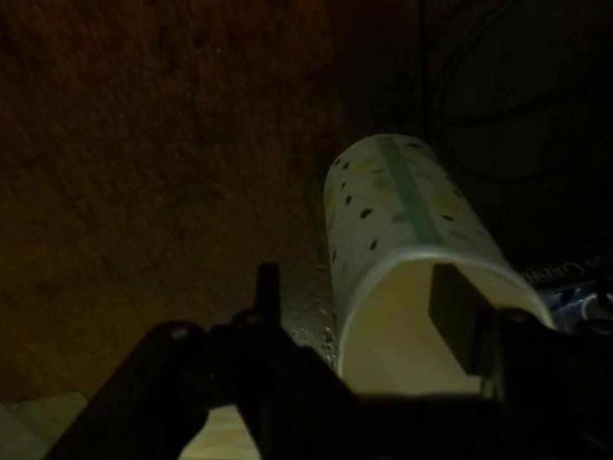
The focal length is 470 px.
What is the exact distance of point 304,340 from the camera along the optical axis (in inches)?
12.80

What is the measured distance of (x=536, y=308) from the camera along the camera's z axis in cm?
14.1

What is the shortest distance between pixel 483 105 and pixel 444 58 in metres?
0.034

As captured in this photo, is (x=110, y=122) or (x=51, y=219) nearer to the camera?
(x=110, y=122)

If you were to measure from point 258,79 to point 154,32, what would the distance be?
47 mm

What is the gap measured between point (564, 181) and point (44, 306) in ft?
1.027

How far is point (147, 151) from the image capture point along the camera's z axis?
0.734ft

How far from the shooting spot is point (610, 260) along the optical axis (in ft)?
0.918

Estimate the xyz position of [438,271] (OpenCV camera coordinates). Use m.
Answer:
(0.045, 0.014, 0.164)

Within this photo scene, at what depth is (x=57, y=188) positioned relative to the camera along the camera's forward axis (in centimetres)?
23.1

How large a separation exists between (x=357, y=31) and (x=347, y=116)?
3.8 centimetres

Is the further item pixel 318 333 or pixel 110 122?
pixel 318 333

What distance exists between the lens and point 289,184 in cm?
24.4

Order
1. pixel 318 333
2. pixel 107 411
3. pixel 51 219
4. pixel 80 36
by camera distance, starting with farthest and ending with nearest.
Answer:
1. pixel 318 333
2. pixel 51 219
3. pixel 80 36
4. pixel 107 411

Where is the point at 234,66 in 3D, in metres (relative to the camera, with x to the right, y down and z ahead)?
(-0.032, -0.071, 0.204)

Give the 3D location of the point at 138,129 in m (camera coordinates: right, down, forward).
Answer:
(-0.079, -0.047, 0.216)

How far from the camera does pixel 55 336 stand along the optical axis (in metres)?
0.300

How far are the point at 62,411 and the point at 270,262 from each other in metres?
0.224

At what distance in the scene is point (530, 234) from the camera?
285 millimetres

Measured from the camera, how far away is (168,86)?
8.09 inches

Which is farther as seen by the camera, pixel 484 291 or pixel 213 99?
pixel 213 99

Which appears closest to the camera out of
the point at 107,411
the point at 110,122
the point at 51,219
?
the point at 107,411

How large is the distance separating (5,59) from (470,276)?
20.0 centimetres
